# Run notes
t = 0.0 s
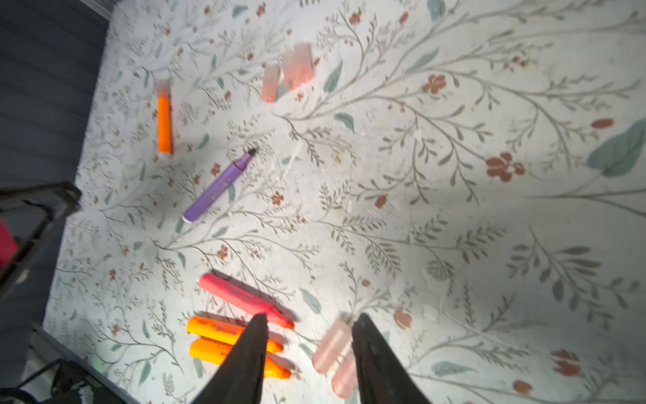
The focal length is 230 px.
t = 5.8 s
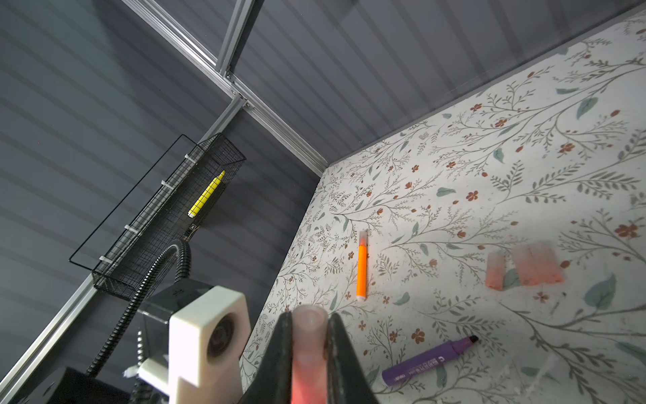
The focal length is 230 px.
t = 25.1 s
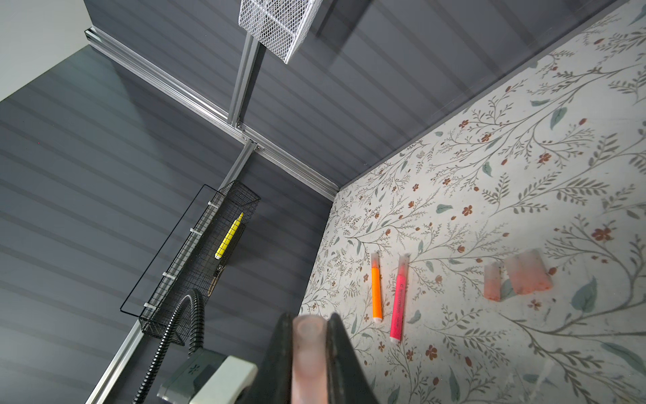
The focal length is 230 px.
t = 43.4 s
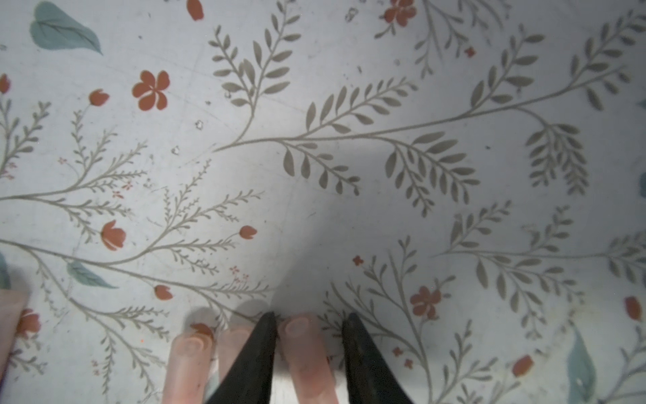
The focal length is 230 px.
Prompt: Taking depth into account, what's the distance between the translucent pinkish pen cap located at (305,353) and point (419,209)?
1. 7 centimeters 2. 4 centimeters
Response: 1

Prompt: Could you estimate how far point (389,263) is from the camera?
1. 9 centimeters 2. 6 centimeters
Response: 1

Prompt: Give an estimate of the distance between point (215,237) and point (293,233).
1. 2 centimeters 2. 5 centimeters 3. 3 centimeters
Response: 3

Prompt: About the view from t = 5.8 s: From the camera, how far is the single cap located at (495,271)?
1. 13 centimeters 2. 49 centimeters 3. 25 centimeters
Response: 3

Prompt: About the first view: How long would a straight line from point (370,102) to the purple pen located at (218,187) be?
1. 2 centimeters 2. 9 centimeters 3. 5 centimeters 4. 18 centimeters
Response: 4

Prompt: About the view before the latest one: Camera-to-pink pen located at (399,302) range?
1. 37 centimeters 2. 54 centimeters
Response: 1

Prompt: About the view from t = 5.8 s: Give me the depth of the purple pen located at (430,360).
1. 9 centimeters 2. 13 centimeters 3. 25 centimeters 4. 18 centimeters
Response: 3

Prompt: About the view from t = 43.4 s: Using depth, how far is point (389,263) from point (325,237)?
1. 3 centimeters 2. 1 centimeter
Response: 1

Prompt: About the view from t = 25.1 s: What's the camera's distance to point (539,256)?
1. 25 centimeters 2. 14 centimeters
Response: 1

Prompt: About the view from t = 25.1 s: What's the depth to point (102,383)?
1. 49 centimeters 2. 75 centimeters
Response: 1

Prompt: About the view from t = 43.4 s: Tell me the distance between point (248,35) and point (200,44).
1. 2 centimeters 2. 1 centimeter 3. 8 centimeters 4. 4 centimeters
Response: 1

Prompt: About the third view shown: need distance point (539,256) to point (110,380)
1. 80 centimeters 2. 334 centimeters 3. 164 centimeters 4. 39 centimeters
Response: 1

